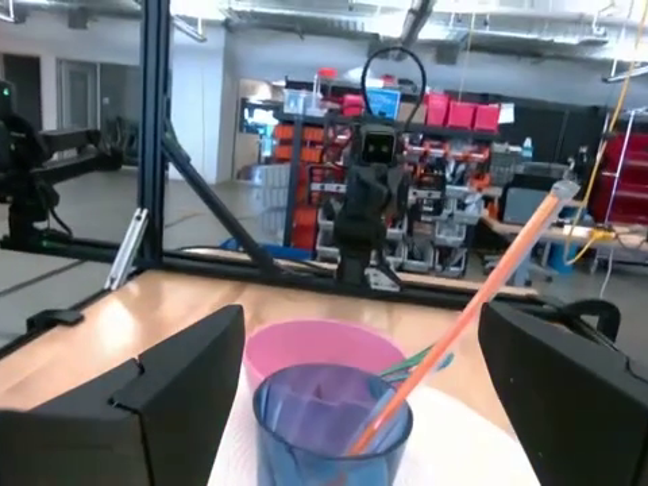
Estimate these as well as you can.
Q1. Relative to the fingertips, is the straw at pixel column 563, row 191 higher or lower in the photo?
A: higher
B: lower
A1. A

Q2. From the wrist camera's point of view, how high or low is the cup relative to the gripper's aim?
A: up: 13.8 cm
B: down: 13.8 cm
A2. B

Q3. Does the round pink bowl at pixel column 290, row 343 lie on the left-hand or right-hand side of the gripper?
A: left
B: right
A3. A

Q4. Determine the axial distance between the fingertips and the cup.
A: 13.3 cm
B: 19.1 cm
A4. A

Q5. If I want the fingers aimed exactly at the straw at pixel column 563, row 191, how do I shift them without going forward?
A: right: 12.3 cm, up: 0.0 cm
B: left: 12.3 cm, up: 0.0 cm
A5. A

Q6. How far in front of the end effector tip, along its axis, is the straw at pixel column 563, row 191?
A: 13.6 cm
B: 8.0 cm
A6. A

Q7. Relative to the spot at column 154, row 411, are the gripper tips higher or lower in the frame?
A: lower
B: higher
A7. B

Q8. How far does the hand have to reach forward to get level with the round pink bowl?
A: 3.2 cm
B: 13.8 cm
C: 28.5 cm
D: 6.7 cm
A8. C

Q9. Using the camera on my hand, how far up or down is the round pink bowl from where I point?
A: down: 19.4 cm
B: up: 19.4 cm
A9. A

